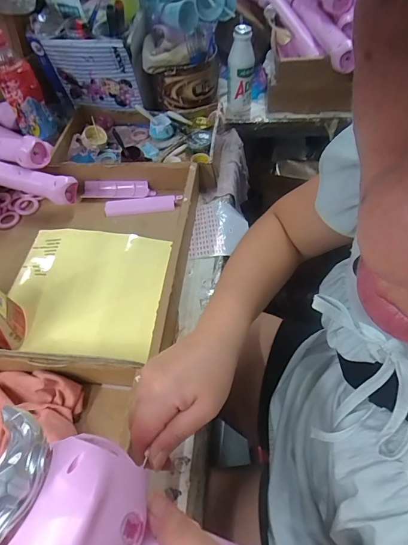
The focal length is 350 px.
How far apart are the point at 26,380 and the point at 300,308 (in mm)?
431

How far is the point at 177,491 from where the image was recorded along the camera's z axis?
1.126ft

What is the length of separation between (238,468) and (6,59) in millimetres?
730

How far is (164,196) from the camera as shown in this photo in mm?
584

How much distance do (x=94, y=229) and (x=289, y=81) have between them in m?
0.467

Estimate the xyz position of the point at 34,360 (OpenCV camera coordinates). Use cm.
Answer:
(-18.1, 9.3, 37.8)

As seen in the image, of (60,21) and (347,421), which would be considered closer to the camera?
(347,421)

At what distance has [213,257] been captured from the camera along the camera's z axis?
1.698 feet

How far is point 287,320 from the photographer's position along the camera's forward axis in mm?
619

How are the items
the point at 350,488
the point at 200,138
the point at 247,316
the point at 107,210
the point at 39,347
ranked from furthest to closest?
the point at 200,138, the point at 107,210, the point at 39,347, the point at 247,316, the point at 350,488

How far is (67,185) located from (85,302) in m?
0.204

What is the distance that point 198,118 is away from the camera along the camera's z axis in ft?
2.293

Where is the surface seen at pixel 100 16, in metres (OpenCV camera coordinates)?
(-0.179, -0.440, 0.610)

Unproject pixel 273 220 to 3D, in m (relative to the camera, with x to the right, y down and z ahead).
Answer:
(0.083, -0.062, 0.420)

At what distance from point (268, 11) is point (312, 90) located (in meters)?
0.208

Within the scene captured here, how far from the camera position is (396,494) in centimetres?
23.3

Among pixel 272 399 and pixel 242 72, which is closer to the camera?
pixel 272 399

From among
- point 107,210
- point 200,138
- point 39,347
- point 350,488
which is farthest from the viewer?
point 200,138

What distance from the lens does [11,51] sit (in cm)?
56.1

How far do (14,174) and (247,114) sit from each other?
1.532ft

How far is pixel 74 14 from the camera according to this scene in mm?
633

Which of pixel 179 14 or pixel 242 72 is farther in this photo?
pixel 242 72

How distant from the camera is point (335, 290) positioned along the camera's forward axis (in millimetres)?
329
